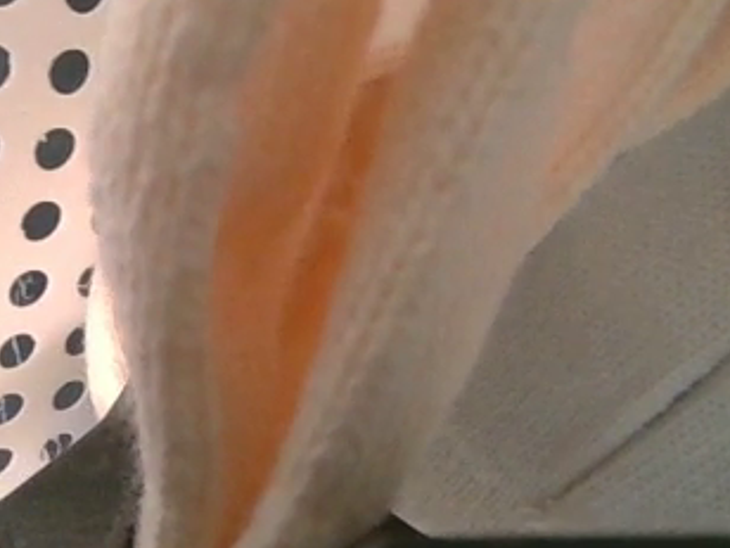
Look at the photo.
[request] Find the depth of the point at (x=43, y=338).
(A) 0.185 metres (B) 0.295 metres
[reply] A
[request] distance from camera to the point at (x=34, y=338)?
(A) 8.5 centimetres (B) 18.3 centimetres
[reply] B
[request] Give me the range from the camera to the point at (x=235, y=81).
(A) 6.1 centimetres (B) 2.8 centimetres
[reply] A
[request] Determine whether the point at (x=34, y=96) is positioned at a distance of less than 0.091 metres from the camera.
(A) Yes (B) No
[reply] B
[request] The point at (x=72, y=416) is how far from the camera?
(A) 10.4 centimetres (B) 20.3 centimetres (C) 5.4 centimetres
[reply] B
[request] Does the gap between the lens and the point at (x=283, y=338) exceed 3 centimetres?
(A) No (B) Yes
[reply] B
